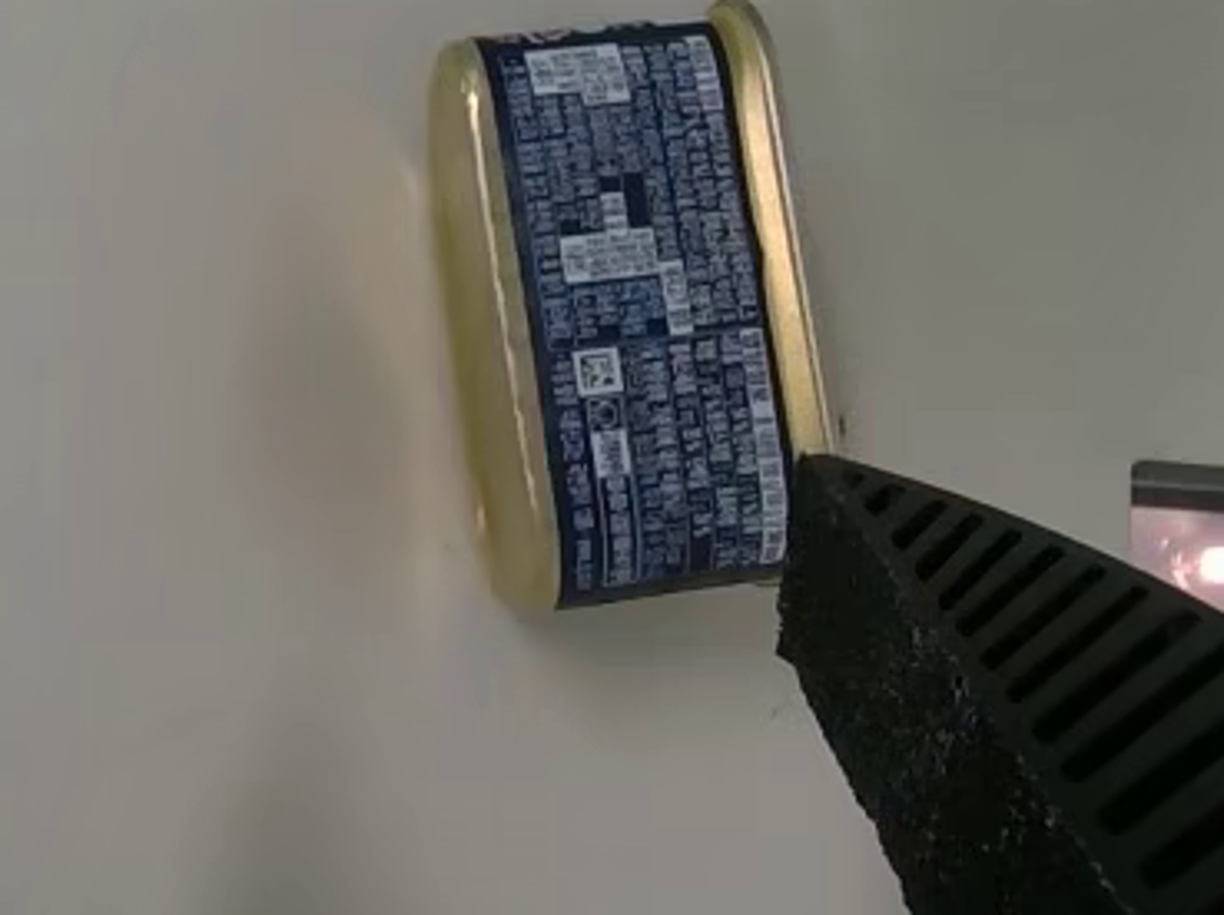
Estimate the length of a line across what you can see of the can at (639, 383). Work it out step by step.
True size ≈ 9.3 cm
Edges: (584, 31), (673, 591)
Size in the image = √((673 − 584)² + (591 − 31)²) = 567 px
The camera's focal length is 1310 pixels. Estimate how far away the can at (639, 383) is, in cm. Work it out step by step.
Distance from the camera = focal length × true size ÷ size in the image = 1310 × 9.3 ÷ 567 = 21.5 cm
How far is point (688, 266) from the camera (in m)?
0.21
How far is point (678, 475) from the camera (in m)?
0.21
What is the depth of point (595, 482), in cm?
20.4
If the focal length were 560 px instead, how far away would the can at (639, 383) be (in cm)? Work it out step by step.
Distance from the camera = focal length × true size ÷ size in the image = 560 × 9.3 ÷ 567 = 9.2 cm
